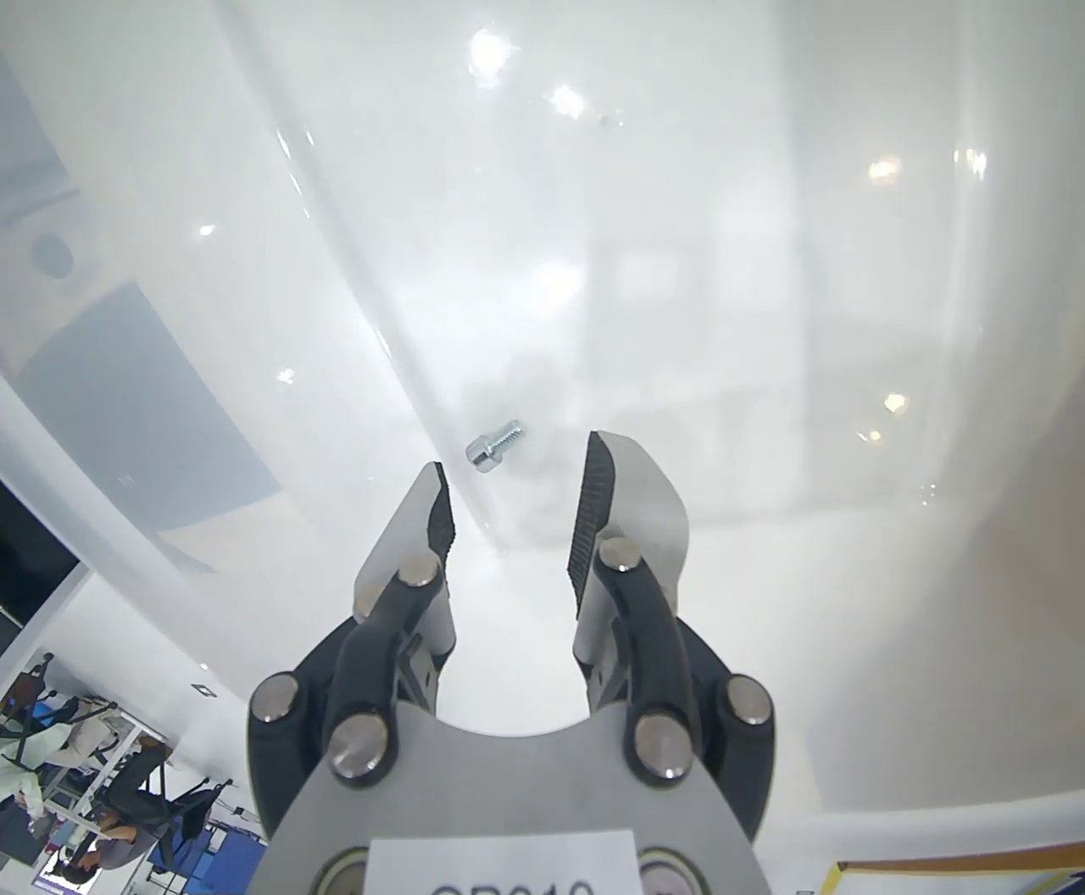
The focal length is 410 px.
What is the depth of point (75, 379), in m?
0.183
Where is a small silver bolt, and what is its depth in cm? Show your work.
Location: (496, 445)
Edge pixels: (473, 464), (521, 421)
Size in pixels = √((521 − 473)² + (464 − 421)²) = 64 px
True size ≈ 2.7 cm
Depth = focal length × true size / size in pixels = 410 × 2.7 / 64 = 17.3 cm
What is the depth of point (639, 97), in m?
0.096
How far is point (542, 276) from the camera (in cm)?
12.5
